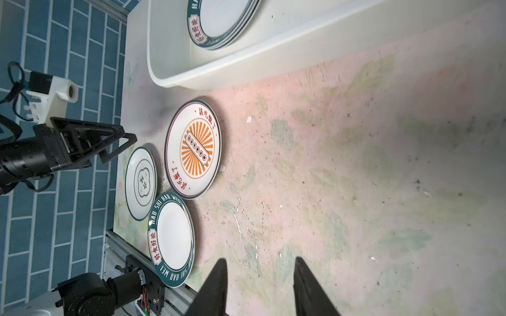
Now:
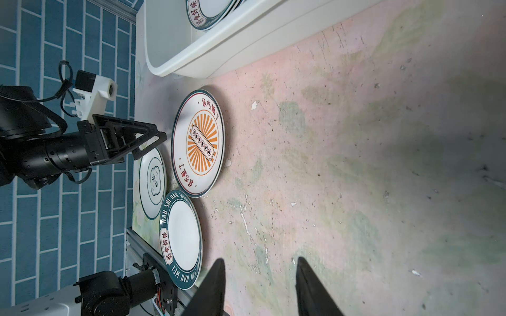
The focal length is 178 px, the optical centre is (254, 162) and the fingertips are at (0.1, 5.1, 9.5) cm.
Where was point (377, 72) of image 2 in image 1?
[349, 104]
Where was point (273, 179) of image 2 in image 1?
[264, 185]
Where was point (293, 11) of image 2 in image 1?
[289, 55]
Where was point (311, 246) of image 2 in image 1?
[295, 241]
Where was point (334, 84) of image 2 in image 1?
[317, 109]
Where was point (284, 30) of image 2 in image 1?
[280, 65]
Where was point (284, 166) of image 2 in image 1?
[274, 174]
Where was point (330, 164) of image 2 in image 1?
[312, 174]
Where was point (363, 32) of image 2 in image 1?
[340, 73]
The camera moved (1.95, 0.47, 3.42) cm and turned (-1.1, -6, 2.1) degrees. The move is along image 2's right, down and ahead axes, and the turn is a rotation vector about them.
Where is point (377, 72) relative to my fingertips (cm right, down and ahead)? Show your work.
Match in image 1: (349, 104)
Lens distortion: small
Corrected for the turn = (349, 104) rotated by (1.1, 6, -2.1) degrees = (373, 92)
Shift in y = 92 - 72 = 20 px
Pixels from centre = 92 - 162 = -70 px
Depth = (focal length * move down - pixels from centre * move ahead) / shift = (178 * 0.47 - (-70) * 3.42) / 20 = (83.66 - (-239.4)) / 20 = 323.06 / 20 = 16.2 cm
Right of the camera ≈ 11.2 cm
Down from the camera ≈ -7.6 cm
From the fingertips = (right, down, depth) - fingertips = (11.2, -7.6, 16.2) - (0.1, 5.1, 9.5) = (11.1, -12.7, 6.7) cm
Would the fingertips close on that exact spot? no
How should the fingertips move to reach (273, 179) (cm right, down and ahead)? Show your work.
Match in image 1: (264, 185)
Lens distortion: small
Corrected for the turn = (264, 185) rotated by (1.1, 6, -2.1) degrees = (284, 181)
Shift in x = 284 - 273 = 11 px
Pixels from centre = 284 - 254 = 30 px
Depth = (focal length * move right - pixels from centre * move ahead) / shift = (178 * 1.95 - 30 * 3.42) / 11 = (347.1 - 102.6) / 11 = 244.5 / 11 = 22.2 cm
Right of the camera = (x - centre x) * depth / focal length = (273 - 254) * 22.2 / 178 = 2.4 cm
Down from the camera = (y - centre y) * depth / focal length = (179 - 162) * 22.2 / 178 = 2.1 cm
From the fingertips = (right, down, depth) - fingertips = (2.4, 2.1, 22.2) - (0.1, 5.1, 9.5) = (2.3, -3.0, 12.7) cm
Would the fingertips close on that exact spot? no
